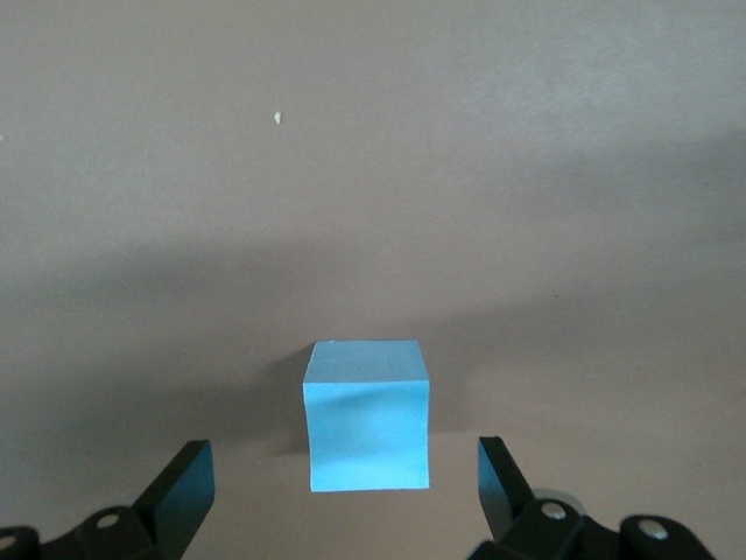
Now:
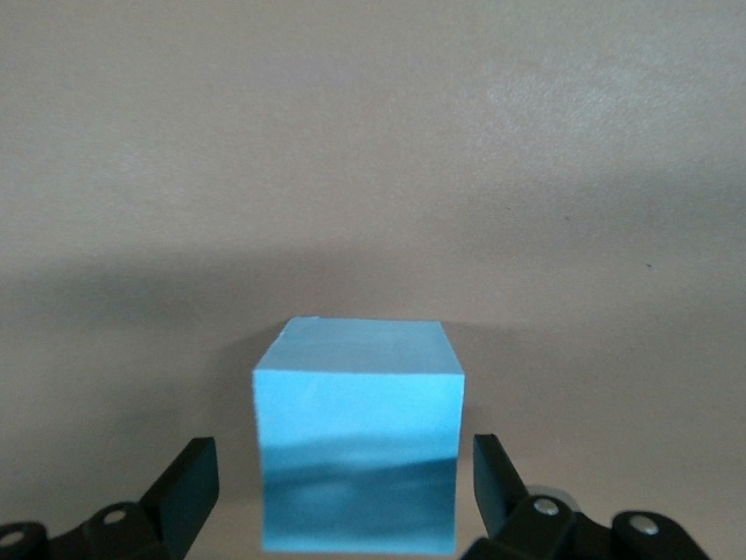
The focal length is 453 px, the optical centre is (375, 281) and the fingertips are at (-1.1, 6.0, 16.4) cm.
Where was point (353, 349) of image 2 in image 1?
[361, 365]
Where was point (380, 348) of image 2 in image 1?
[378, 363]
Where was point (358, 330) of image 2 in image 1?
[363, 350]
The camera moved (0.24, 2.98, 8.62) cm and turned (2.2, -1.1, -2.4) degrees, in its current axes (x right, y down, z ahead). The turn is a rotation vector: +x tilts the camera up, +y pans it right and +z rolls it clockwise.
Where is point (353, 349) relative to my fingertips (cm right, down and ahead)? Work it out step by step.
Match in image 1: (361, 365)
Lens distortion: small
With the camera's turn undone = (361, 365) rotated by (-2.2, 1.1, 2.4) degrees = (366, 383)
Disparity in y = 383 - 349 = 34 px
Pixels from centre = 383 - 281 = 102 px
Depth = (focal length × move down - pixels from centre × move ahead) / disparity = (453 × 2.98 - 102 × 8.62) / 34 = (1349.94 - 879.24) / 34 = 470.7 / 34 = 13.8 cm
Right of the camera = (x - centre x) × depth / focal length = (353 - 375) × 13.8 / 453 = -0.7 cm
Down from the camera = (y - centre y) × depth / focal length = (349 - 281) × 13.8 / 453 = 2.1 cm
Offset = (right, down, depth) - fingertips = (-0.7, 2.1, 13.8) - (-1.1, 6.0, 16.4) = (0.4, -3.9, -2.6) cm
Between the fingers? no
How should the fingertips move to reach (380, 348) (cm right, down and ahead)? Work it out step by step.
Match in image 1: (378, 363)
Lens distortion: small
With the camera's turn undone = (378, 363) rotated by (-2.2, 1.1, 2.4) degrees = (383, 381)
Disparity in y = 381 - 348 = 33 px
Pixels from centre = 381 - 281 = 100 px
Depth = (focal length × move down - pixels from centre × move ahead) / disparity = (453 × 2.98 - 100 × 8.62) / 33 = (1349.94 - 862) / 33 = 487.94 / 33 = 14.8 cm
Right of the camera = (x - centre x) × depth / focal length = (380 - 375) × 14.8 / 453 = 0.2 cm
Down from the camera = (y - centre y) × depth / focal length = (348 - 281) × 14.8 / 453 = 2.2 cm
Offset = (right, down, depth) - fingertips = (0.2, 2.2, 14.8) - (-1.1, 6.0, 16.4) = (1.3, -3.8, -1.6) cm
Between the fingers? no
